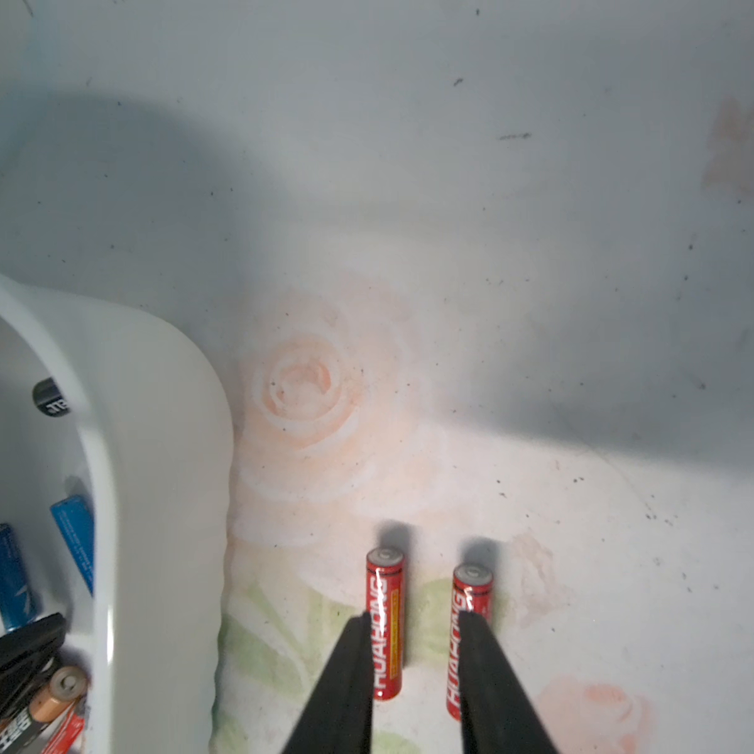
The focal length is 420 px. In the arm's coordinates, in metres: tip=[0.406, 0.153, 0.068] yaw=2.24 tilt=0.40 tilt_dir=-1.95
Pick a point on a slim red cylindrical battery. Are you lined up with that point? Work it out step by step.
Slim red cylindrical battery: at (384, 561)
Going straight down, the gripper lands at: (434, 521)
Offset right in the image ≈ -0.016 m
Offset up in the image ≈ -0.012 m
Image right, in the arm's axes = (cos(yaw), sin(yaw)) = (cos(2.24), sin(2.24)) = (-0.620, 0.784)
Image up, in the arm's axes = (-sin(yaw), cos(yaw)) = (-0.784, -0.620)
Move = offset right × image right + offset up × image up = -0.016 × (-0.620, 0.784) + (-0.012) × (-0.784, -0.620) = (0.019, -0.005) m
Goal = tip + move = (0.406, 0.153) + (0.019, -0.005) = (0.425, 0.148) m
Length of the move = √(0.019² + (-0.005)²) = 0.01965 m
Lined up (within 0.02 m)? 0.01965 < 0.02, so yes
